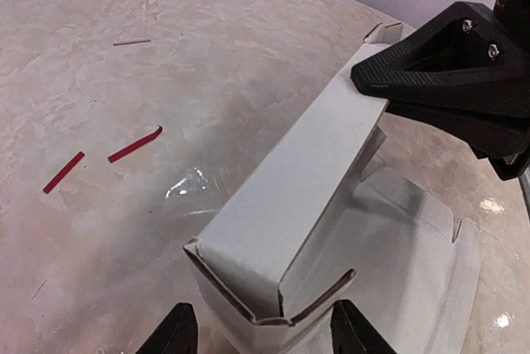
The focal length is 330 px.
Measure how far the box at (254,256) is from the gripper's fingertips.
Roughly 1.4 in.

